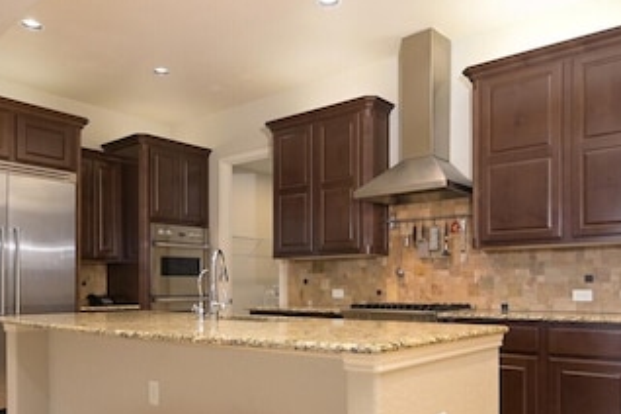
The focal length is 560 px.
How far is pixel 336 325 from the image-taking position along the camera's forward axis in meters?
2.29

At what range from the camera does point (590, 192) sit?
11.7 feet

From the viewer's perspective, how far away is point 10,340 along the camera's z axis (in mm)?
3272

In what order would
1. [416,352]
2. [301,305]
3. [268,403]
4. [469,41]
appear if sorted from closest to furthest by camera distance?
1. [416,352]
2. [268,403]
3. [469,41]
4. [301,305]

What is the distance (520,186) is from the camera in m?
3.86

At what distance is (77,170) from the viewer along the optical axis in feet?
16.6

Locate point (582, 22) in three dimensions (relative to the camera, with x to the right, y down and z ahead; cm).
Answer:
(185, -123, 408)

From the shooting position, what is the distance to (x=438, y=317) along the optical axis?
3.76m

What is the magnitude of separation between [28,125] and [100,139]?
1.38 meters

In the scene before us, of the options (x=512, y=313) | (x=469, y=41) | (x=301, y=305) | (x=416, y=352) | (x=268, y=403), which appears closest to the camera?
(x=416, y=352)

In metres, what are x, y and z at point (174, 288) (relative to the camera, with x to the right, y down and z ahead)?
(-1.44, 0.87, 5.81)

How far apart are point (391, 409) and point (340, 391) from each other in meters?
0.36

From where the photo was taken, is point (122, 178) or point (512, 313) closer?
point (512, 313)

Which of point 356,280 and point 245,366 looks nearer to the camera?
point 245,366

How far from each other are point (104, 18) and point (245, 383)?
10.1 ft

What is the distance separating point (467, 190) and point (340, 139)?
48.4 inches

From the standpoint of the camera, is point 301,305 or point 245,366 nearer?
point 245,366

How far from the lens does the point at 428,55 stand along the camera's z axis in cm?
446

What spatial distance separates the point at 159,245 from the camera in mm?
5727

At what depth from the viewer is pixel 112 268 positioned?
19.6 feet

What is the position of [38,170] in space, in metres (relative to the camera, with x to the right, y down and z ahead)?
(-2.32, -0.29, 4.78)

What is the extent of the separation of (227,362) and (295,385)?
40cm

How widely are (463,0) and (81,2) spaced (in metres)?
2.59
